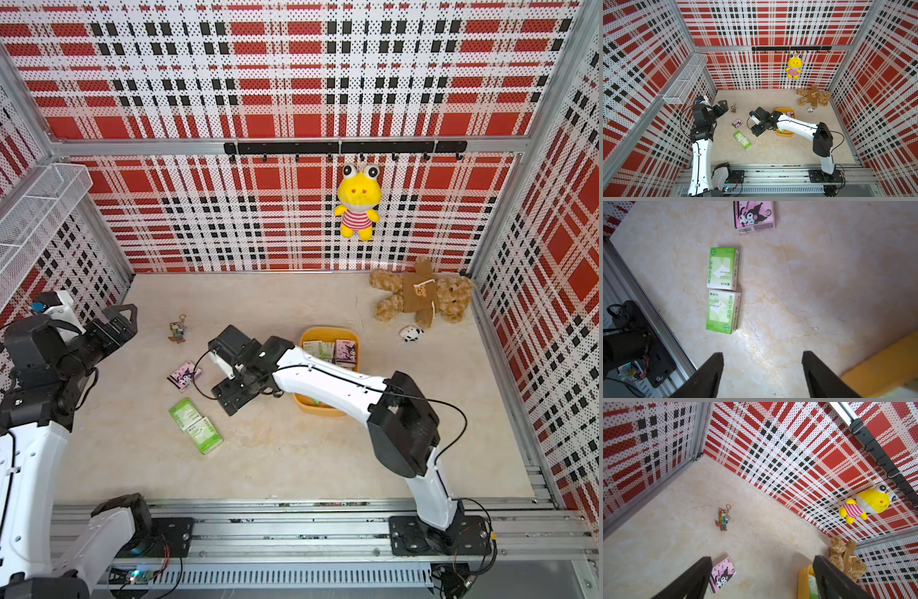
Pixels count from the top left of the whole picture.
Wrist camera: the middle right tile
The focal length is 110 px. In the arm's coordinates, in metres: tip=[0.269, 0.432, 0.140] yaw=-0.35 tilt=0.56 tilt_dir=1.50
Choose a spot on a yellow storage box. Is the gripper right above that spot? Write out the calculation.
Yellow storage box: pixel (884, 363)
Spot straight below the gripper: (772, 330)
Error right in the image ≈ 0.170 m
Error up in the image ≈ -0.034 m
Image right, in the arm's axes = (cos(yaw), sin(yaw)) = (cos(-0.35), sin(-0.35)) = (0.939, -0.343)
Image up, in the arm's axes = (-sin(yaw), cos(yaw)) = (0.343, 0.939)
Move = error right × image right + error up × image up = 0.170 × (0.939, -0.343) + (-0.034) × (0.343, 0.939) = (0.148, -0.090) m
Goal = tip + move = (0.269, 0.432) + (0.148, -0.090) = (0.417, 0.342) m
Length of the move = √(0.148² + (-0.090)²) = 0.173 m
Lined up (within 0.02 m)? 0.173 ≥ 0.02, so no
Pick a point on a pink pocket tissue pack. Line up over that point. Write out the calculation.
Pink pocket tissue pack: pixel (754, 216)
Spot straight below the gripper: (772, 330)
Error right in the image ≈ -0.030 m
Error up in the image ≈ 0.197 m
Image right, in the arm's axes = (cos(yaw), sin(yaw)) = (cos(-0.35), sin(-0.35)) = (0.939, -0.343)
Image up, in the arm's axes = (-sin(yaw), cos(yaw)) = (0.343, 0.939)
Move = error right × image right + error up × image up = -0.030 × (0.939, -0.343) + 0.197 × (0.343, 0.939) = (0.039, 0.195) m
Goal = tip + move = (0.269, 0.432) + (0.039, 0.195) = (0.308, 0.627) m
Length of the move = √(0.039² + 0.195²) = 0.199 m
Lined up before moving (within 0.02 m)? 0.199 ≥ 0.02, so no
